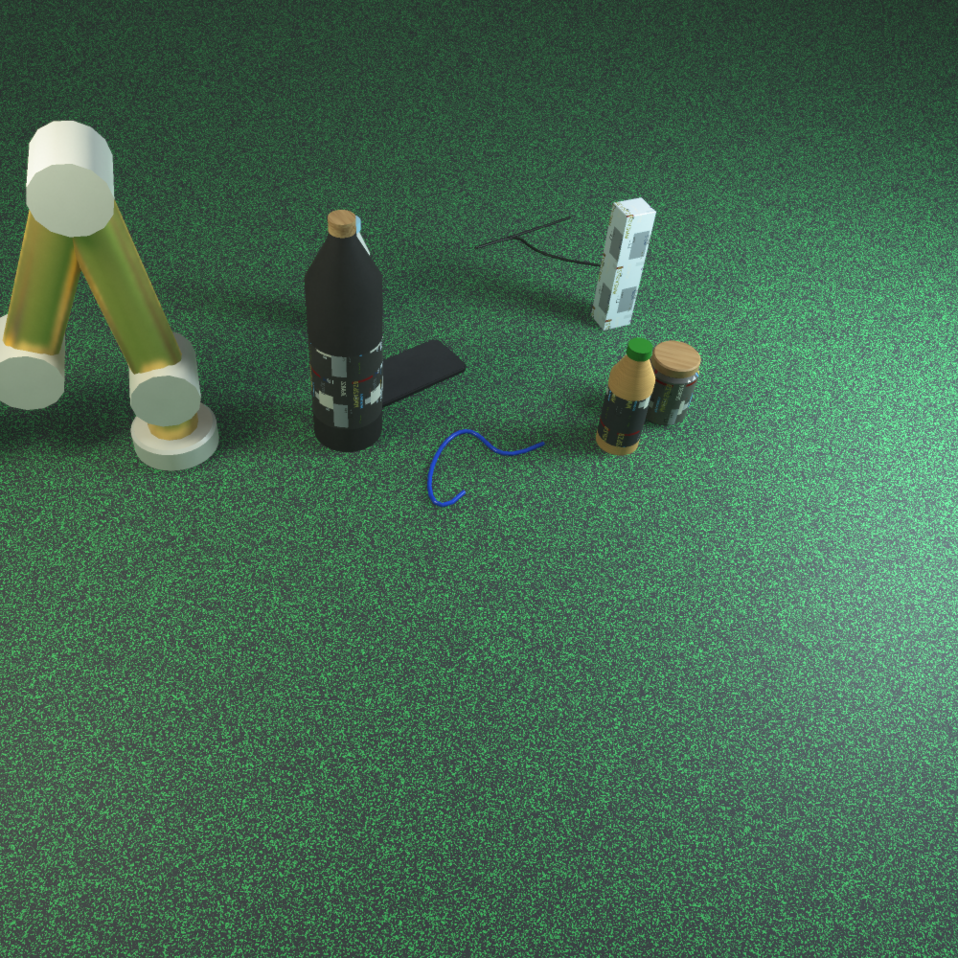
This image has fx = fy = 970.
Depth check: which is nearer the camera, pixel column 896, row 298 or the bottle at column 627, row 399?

The bottle at column 627, row 399

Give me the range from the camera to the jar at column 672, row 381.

Approx. 4.1 feet

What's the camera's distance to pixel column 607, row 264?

Approx. 4.5 feet

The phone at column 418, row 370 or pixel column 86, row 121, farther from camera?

Pixel column 86, row 121

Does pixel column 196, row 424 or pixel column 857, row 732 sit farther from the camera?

Pixel column 196, row 424

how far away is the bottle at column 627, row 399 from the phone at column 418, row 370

Approx. 1.0 feet

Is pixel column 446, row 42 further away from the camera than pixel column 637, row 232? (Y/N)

Y

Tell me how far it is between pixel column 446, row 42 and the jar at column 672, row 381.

Approx. 4.1 feet

